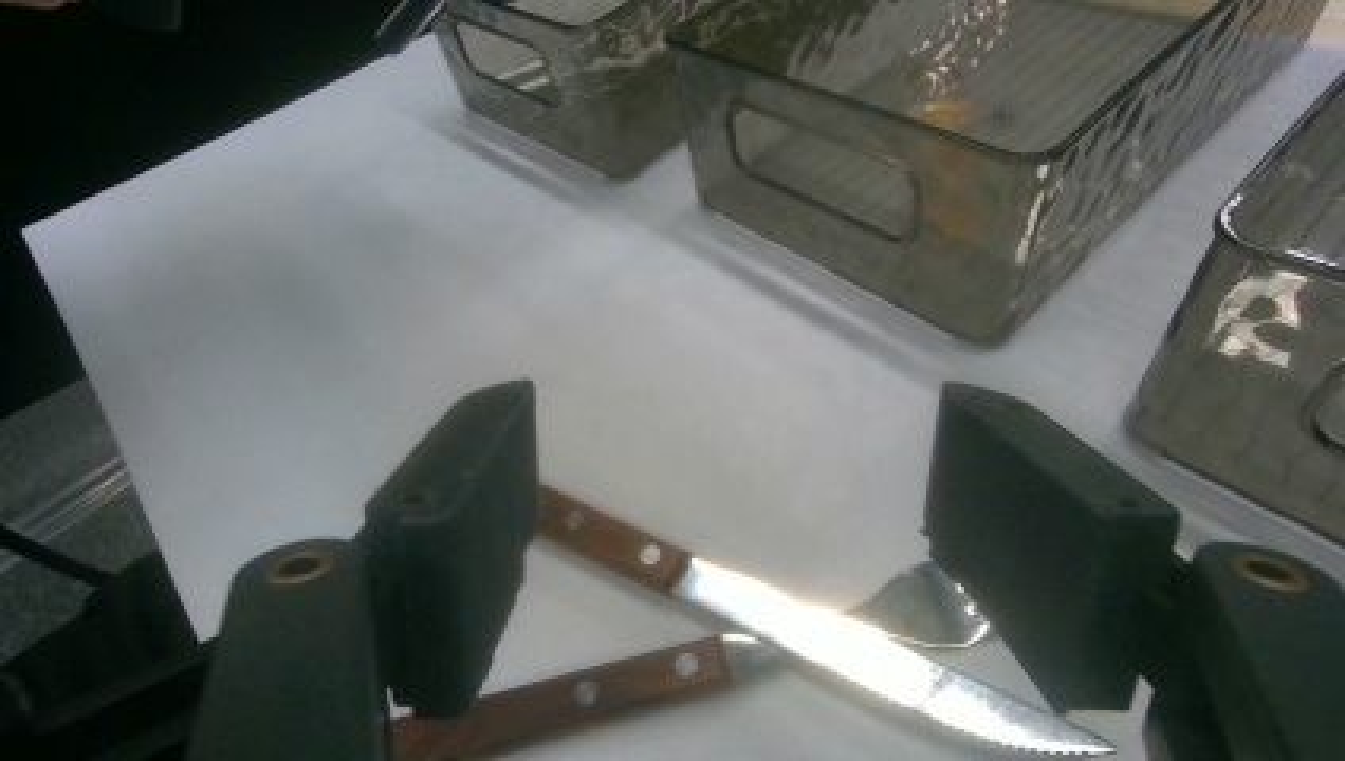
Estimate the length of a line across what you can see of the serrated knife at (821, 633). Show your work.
Physical size ≈ 1.4 cm
Edge pixels: (808, 661), (832, 613)
Apparent size = √((832 − 808)² + (661 − 613)²) = 54 px
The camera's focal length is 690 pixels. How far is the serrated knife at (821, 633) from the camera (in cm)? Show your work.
Depth = focal length × physical size / apparent size = 690 × 1.4 / 54 = 17.9 cm
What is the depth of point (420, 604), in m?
0.068
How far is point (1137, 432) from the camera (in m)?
0.205
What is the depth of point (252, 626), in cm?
5.7
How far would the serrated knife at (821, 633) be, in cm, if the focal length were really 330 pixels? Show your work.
Depth = focal length × physical size / apparent size = 330 × 1.4 / 54 = 8.6 cm
